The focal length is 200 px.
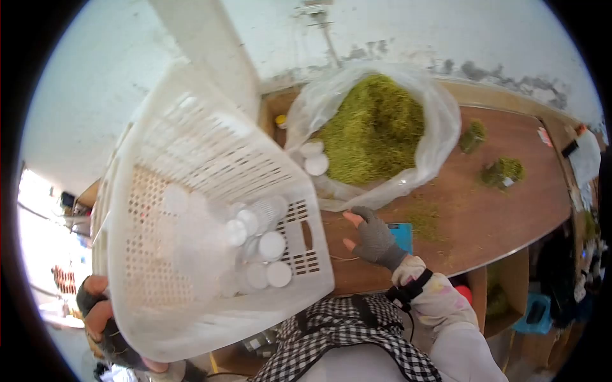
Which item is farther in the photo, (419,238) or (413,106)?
(413,106)

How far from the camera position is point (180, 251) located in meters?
0.392

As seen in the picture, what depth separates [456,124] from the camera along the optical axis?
1.674ft

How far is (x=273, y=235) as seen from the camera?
1.984ft

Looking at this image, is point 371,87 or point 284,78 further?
point 284,78

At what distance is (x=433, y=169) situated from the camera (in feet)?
1.821

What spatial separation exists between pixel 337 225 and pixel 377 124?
0.374 meters

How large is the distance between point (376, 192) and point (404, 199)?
121mm

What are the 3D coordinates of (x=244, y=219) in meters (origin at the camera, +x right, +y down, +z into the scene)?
(-0.223, 0.073, 0.578)

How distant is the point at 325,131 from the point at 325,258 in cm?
44.0

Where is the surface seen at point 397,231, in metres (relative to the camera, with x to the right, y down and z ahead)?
(0.250, 0.112, 0.566)

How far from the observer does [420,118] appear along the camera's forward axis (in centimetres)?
61.9

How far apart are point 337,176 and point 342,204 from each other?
111 mm

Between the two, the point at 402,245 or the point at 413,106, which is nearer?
the point at 402,245

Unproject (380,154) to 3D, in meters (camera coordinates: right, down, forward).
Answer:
(0.219, -0.141, 0.639)

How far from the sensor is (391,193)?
0.563 metres

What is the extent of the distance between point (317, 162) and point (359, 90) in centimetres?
29.2

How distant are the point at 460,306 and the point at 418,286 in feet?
0.390

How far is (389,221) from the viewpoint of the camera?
1.973 feet

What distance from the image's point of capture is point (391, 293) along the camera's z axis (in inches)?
14.82

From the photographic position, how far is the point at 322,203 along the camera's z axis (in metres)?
0.627
